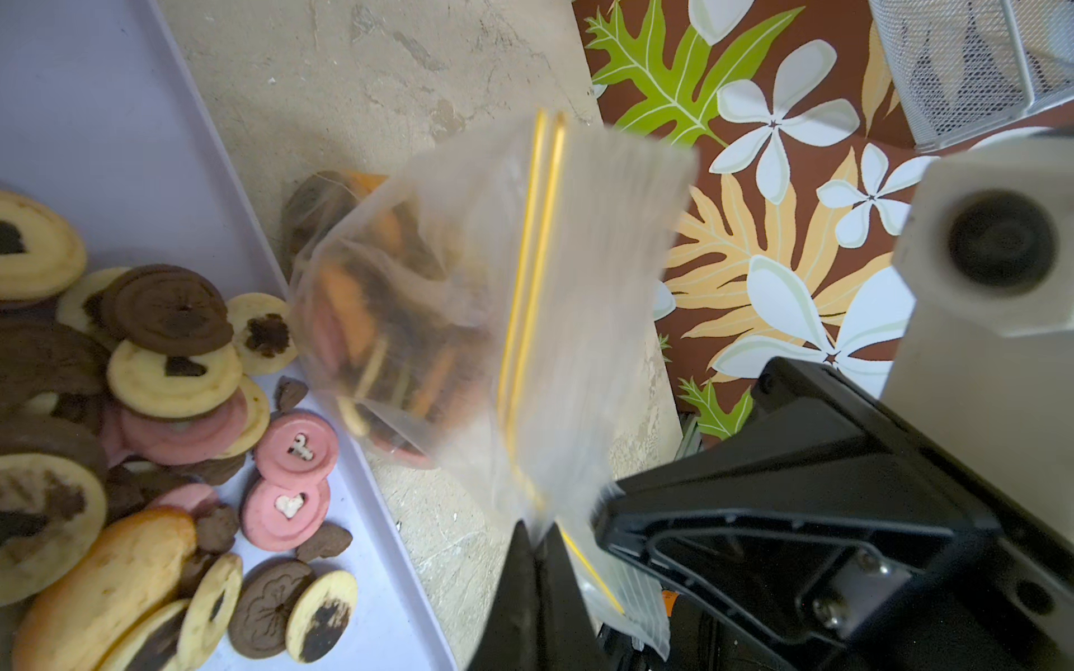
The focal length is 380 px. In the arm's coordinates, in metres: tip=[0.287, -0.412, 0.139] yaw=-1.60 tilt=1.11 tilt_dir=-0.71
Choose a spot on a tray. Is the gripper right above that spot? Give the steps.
Tray: pixel (109, 143)
Where the gripper would land: (332, 508)
Error right in the image ≈ -0.091 m
Error up in the image ≈ 0.117 m
Image right, in the arm's axes = (cos(yaw), sin(yaw)) = (cos(-1.60), sin(-1.60)) = (-0.029, -1.000)
Image up, in the arm's axes = (-sin(yaw), cos(yaw)) = (1.000, -0.029)
Move = error right · image right + error up · image up = -0.091 · (-0.029, -1.000) + 0.117 · (1.000, -0.029) = (0.120, 0.088) m
Goal = tip + move = (0.287, -0.412) + (0.120, 0.088) = (0.407, -0.324) m
Length of the move = √(0.120² + 0.088²) = 0.149 m
Lined up (within 0.02 m)? 0.149 ≥ 0.02, so no
